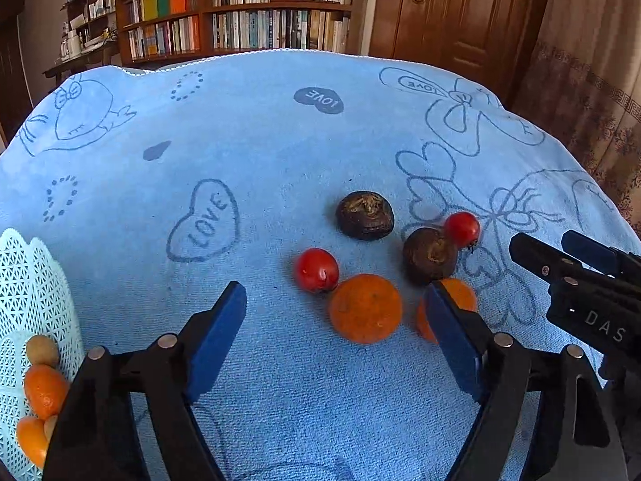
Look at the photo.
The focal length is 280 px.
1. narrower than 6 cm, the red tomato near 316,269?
yes
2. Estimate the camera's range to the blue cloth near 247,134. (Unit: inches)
10.6 in
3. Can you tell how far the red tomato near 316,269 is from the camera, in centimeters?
15.5 cm
